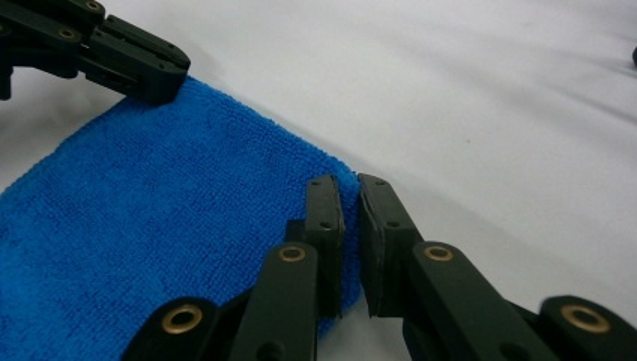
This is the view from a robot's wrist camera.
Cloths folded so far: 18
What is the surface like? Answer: It is a plain white surface with a few soft creases or shadows.
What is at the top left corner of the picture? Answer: It is part of another black robot gripper.
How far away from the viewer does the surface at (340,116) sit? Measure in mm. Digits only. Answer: 150
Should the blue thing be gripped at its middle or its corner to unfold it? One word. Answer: Corner
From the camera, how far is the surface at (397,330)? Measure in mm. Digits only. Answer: 104
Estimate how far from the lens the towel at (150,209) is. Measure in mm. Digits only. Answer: 124
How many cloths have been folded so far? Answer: 18 cloths
